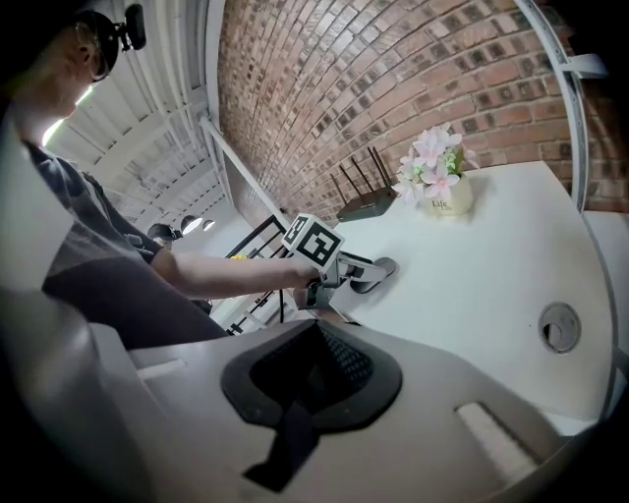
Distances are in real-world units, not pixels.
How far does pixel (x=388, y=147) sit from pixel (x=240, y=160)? 165.8 centimetres
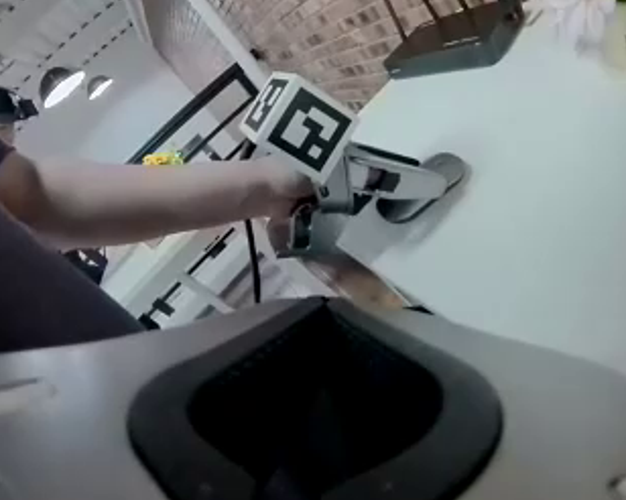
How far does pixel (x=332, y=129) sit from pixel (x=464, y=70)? 36.0 centimetres
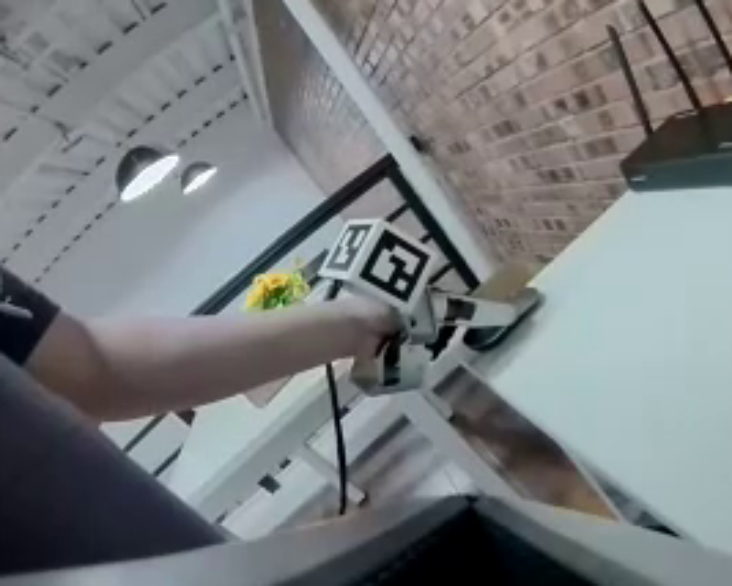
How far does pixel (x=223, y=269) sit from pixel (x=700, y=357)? 461.5 centimetres
